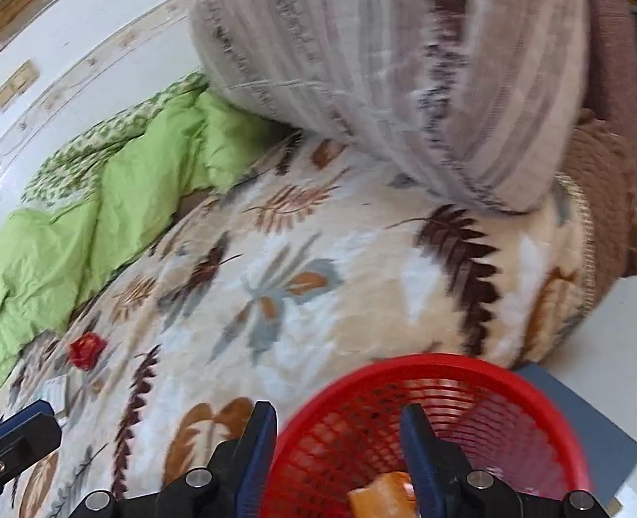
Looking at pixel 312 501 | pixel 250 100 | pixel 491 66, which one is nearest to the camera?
pixel 491 66

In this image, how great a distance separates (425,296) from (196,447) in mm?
236

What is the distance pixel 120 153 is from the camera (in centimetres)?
81.7

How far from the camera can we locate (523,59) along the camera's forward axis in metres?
0.173

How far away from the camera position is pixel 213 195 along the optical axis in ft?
2.574

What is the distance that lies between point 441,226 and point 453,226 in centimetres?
1.2

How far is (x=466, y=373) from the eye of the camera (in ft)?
0.651

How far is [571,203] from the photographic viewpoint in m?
0.288

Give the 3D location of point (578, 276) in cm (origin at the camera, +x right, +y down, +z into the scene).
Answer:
(28.5, 0.7, 31.1)

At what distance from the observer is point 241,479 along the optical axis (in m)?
0.073

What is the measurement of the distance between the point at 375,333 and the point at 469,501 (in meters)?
0.211

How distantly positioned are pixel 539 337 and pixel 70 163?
1.163m

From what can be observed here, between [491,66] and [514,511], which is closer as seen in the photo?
[514,511]

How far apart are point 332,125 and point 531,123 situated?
0.335 metres

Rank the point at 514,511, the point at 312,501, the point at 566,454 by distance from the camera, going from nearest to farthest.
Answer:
the point at 514,511 < the point at 566,454 < the point at 312,501

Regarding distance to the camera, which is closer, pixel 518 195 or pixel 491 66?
pixel 491 66

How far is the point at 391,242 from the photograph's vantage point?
1.101ft

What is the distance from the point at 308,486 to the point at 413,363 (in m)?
0.118

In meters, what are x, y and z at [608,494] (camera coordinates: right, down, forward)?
(0.278, 0.208, 0.189)

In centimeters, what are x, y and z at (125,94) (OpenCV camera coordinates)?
(-60.7, -54.7, 91.6)

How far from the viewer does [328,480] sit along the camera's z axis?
22.2 cm

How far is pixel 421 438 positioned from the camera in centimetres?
9.0

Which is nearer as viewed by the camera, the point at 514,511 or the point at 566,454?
the point at 514,511
